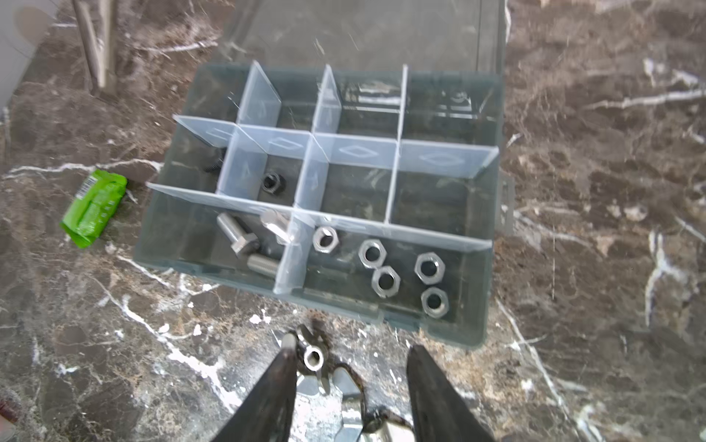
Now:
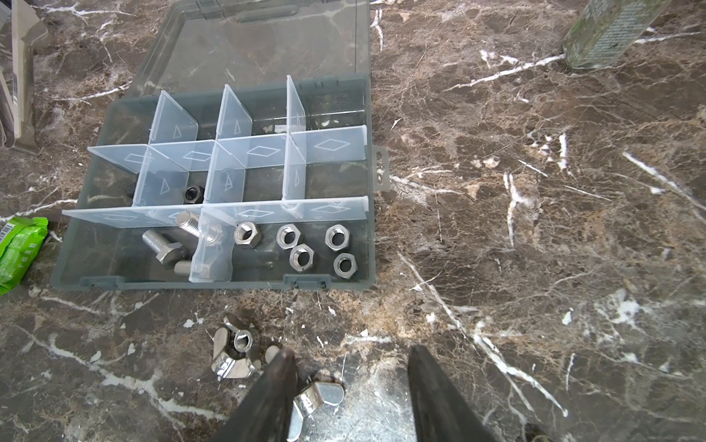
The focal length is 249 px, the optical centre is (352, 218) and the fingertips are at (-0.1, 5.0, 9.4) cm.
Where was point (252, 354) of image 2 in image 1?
[321, 373]
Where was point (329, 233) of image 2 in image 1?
[420, 260]
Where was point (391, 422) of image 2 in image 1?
out of view
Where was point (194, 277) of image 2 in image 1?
[278, 288]
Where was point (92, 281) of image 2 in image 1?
[171, 263]
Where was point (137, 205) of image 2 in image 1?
[223, 193]
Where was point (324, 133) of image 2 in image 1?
[441, 148]
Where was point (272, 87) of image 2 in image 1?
[374, 74]
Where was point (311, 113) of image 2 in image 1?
[410, 110]
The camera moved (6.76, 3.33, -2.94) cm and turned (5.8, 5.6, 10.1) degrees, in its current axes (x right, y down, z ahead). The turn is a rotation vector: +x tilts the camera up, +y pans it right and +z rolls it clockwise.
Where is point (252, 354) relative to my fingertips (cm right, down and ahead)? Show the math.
Same point in image 1: (321, 373)
Lens distortion: small
With the camera's turn undone = (321, 373) rotated by (-5.8, -5.6, -10.1) degrees = (325, 418)
Disparity in x = 325 - 252 = 73 px
Pixels from centre = 325 - 352 = -27 px
Depth = (focal length * move right - pixels from centre * move ahead) / disparity = (249 * 6.76 - (-27) * (-2.94)) / 73 = (1683.24 - 79.38) / 73 = 1603.86 / 73 = 22.0 cm
Right of the camera ≈ -8.9 cm
Down from the camera ≈ 11.3 cm
From the fingertips = (right, down, depth) - fingertips = (-8.9, 11.3, 22.0) - (-0.1, 5.0, 9.4) = (-8.8, 6.3, 12.6) cm
Is that point where the fingertips would close? no
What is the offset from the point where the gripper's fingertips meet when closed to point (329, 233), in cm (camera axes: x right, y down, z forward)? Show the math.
Same point in image 1: (420, 260)
Lens distortion: small
With the camera's turn undone = (420, 260) rotated by (-5.8, -5.6, -10.1) degrees = (404, 275)
Disparity in x = 404 - 329 = 75 px
Pixels from centre = 404 - 352 = 52 px
Depth = (focal length * move right - pixels from centre * move ahead) / disparity = (249 * 6.76 - 52 * (-2.94)) / 75 = (1683.24 - (-152.88)) / 75 = 1836.12 / 75 = 24.5 cm
Right of the camera = (x - centre x) * depth / focal length = (329 - 352) * 24.5 / 249 = -2.3 cm
Down from the camera = (y - centre y) * depth / focal length = (233 - 218) * 24.5 / 249 = 1.5 cm
From the fingertips = (right, down, depth) - fingertips = (-2.3, 1.5, 24.5) - (-0.1, 5.0, 9.4) = (-2.2, -3.5, 15.1) cm
Is that point where the fingertips would close? no
